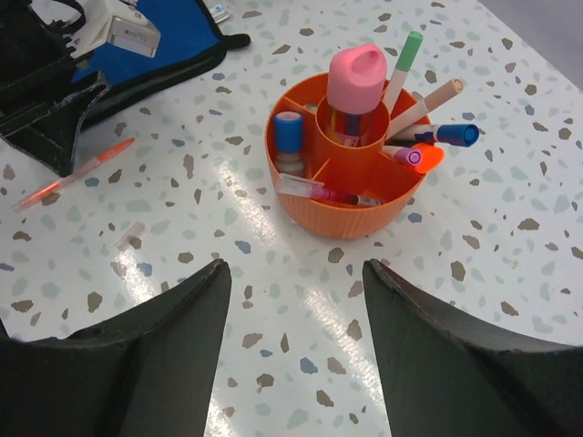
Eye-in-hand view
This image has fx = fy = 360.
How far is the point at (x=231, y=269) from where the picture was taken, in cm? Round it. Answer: 37
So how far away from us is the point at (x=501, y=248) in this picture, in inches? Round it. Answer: 15
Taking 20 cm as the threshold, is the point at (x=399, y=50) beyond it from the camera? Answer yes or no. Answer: yes
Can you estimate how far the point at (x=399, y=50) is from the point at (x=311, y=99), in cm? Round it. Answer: 20
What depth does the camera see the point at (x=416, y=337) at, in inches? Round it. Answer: 3
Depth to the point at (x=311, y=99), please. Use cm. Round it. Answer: 35
